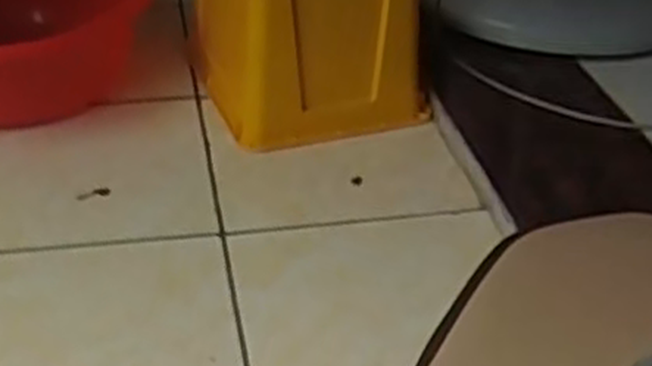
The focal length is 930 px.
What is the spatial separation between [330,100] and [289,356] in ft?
1.21

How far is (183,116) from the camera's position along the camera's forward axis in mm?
1171

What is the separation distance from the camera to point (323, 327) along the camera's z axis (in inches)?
34.29

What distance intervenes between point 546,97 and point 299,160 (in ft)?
1.06

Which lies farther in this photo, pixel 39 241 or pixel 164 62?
pixel 164 62

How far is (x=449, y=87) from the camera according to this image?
1.18 meters

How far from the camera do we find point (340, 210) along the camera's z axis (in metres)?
1.01

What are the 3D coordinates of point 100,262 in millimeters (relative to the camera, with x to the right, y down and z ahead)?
(-224, 79, 912)

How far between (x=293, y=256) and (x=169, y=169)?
197 millimetres

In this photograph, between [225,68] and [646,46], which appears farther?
[646,46]

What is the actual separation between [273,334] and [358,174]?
0.898 ft

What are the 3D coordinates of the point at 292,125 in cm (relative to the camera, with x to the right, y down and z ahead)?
(-4.1, -7.0, 112.3)

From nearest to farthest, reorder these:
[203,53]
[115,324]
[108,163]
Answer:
[115,324], [108,163], [203,53]

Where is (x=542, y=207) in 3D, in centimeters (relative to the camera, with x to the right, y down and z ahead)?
(22.8, 2.6, 100.2)

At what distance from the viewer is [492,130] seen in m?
1.09

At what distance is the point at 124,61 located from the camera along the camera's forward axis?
1.18 metres

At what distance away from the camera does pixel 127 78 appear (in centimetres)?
117.8

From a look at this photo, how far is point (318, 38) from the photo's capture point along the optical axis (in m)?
1.05

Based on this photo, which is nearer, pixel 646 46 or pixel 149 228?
pixel 149 228

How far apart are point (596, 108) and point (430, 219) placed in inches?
10.73

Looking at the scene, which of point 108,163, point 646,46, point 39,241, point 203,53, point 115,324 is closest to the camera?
point 115,324

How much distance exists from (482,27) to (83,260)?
2.127ft

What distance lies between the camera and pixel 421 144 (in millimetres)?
1130
